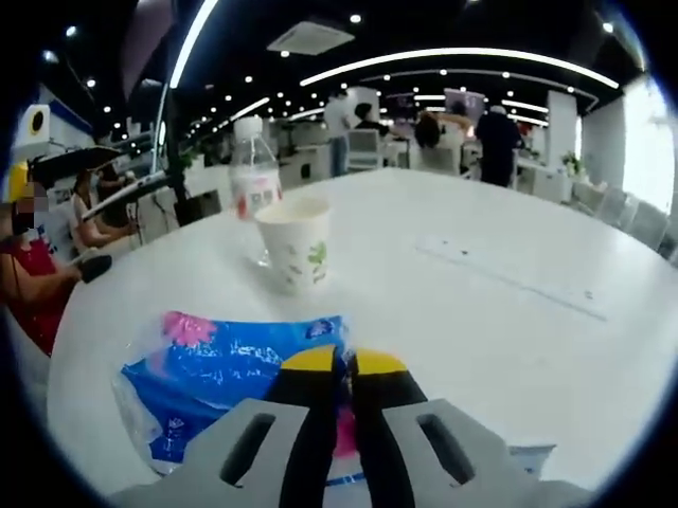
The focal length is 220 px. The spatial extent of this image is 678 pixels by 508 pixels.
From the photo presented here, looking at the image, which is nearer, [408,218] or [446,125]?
[408,218]

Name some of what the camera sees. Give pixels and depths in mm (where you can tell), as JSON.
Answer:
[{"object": "blue plastic packet", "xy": [228, 370], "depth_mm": 102}, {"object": "paper cup", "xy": [293, 243], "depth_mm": 180}, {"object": "worktop", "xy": [509, 319], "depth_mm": 156}, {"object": "water bottle", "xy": [254, 182]}]

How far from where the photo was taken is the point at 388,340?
16.0 cm

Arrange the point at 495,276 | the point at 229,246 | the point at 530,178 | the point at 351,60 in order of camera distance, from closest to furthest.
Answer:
the point at 495,276
the point at 229,246
the point at 530,178
the point at 351,60

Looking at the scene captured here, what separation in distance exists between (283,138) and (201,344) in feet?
17.698

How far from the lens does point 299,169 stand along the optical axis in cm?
485.5

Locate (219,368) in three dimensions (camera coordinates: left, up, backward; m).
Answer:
(0.071, -0.069, -0.101)

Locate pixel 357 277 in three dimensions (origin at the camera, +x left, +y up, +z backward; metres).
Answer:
(-0.014, -0.030, -0.235)

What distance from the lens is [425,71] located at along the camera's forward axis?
11.850 ft

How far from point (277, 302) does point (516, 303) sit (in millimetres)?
239

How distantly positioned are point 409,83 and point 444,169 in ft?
12.620

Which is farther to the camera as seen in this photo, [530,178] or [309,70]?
[309,70]

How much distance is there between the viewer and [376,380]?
0.077 m

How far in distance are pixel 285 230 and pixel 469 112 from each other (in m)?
3.209

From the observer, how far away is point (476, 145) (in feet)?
7.775

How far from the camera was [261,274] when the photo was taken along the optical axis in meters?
0.250

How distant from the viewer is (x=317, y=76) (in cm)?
381.5

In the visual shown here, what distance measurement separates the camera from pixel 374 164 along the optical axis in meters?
2.561
